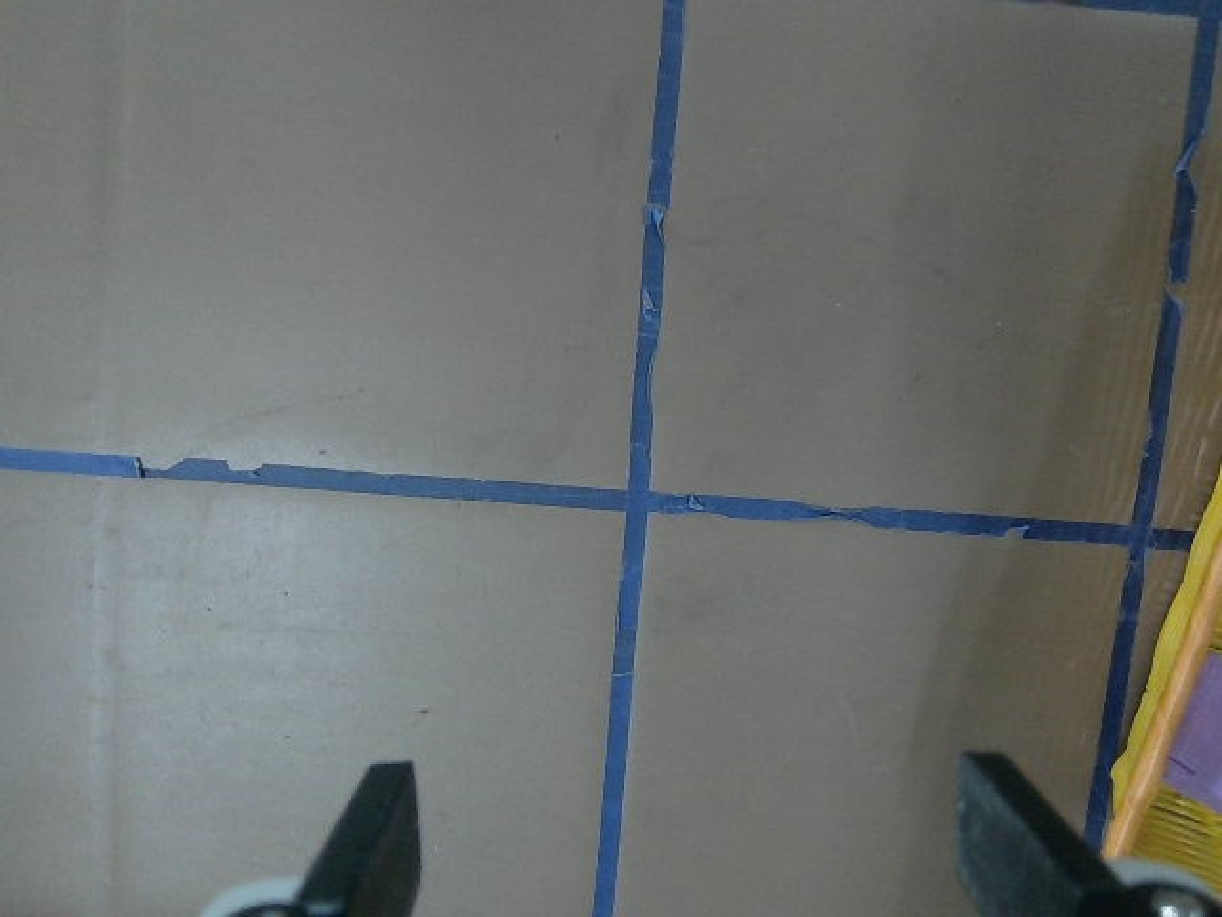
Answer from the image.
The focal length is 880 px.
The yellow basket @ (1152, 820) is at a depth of 39.7 cm.
